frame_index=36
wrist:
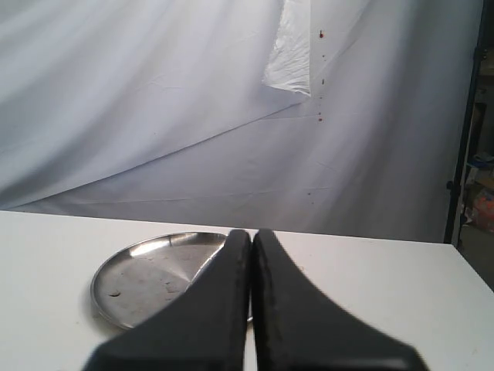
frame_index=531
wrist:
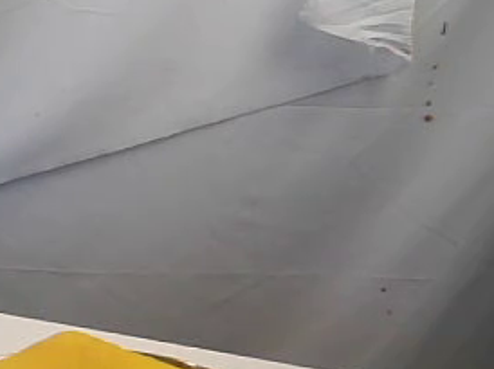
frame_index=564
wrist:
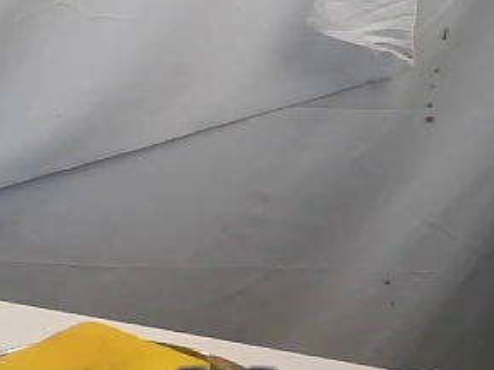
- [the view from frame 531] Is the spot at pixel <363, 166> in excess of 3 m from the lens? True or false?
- False.
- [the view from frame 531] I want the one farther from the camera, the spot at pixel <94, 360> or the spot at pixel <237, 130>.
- The spot at pixel <237, 130>.
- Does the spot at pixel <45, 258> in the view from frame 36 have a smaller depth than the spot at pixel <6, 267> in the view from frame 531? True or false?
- True.
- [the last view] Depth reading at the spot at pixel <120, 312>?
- Approximately 1.29 m.
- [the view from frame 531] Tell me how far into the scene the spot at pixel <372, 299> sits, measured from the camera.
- Approximately 1.26 m.
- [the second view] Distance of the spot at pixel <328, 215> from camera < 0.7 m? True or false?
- False.
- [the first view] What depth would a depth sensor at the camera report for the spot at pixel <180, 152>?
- Approximately 1.24 m.
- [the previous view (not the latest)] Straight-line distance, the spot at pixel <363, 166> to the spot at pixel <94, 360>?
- Approximately 0.75 m.
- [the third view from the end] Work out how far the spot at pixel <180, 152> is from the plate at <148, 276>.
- Approximately 0.72 m.
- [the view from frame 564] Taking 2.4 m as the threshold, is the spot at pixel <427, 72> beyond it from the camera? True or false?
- False.
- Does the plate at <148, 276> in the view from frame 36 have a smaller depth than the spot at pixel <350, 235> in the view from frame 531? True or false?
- True.
